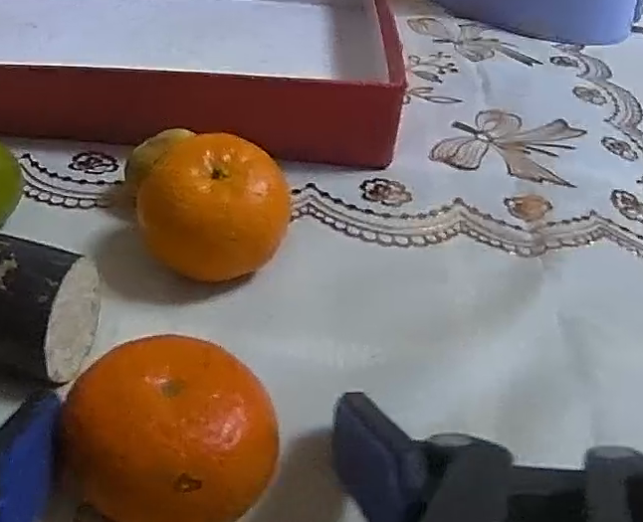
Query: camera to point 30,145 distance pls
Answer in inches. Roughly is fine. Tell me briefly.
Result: Roughly 11 in from the viewpoint.
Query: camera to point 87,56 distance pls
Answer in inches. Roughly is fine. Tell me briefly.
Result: Roughly 13 in from the viewpoint.
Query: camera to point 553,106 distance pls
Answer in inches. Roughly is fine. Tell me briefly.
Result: Roughly 14 in from the viewpoint.
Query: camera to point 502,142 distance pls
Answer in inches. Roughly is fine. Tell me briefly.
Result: Roughly 12 in from the viewpoint.
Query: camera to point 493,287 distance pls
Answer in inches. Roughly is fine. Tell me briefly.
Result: Roughly 9 in from the viewpoint.
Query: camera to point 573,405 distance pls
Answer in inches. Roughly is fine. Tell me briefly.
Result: Roughly 7 in from the viewpoint.
